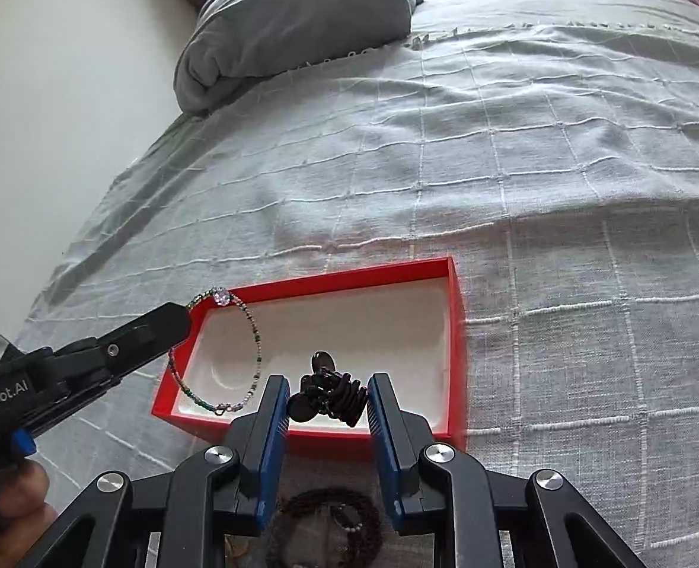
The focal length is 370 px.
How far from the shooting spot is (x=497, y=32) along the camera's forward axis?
494mm

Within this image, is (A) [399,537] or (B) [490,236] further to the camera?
(B) [490,236]

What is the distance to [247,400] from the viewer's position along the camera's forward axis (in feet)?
0.65

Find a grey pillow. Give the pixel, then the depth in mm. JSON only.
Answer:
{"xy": [299, 24], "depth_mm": 589}

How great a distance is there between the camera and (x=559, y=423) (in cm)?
15.6

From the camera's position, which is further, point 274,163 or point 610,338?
point 274,163

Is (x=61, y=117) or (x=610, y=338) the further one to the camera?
(x=61, y=117)

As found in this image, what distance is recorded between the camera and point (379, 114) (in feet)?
1.39

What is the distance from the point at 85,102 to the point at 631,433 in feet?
5.88

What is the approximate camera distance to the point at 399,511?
67 mm

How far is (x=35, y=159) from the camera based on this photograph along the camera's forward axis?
93.1cm

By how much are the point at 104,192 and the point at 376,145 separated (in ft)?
4.53

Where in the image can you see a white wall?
(2, 113)

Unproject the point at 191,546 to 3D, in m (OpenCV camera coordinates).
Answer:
(-0.027, 0.046, 0.048)

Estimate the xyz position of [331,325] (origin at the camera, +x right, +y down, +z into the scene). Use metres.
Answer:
(-0.010, 0.023, 0.204)

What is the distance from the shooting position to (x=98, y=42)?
1095 millimetres

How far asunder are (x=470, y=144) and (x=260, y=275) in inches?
9.11

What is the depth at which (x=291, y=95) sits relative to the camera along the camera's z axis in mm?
609

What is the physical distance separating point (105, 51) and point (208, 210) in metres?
1.52

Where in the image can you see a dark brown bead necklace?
[325,552]
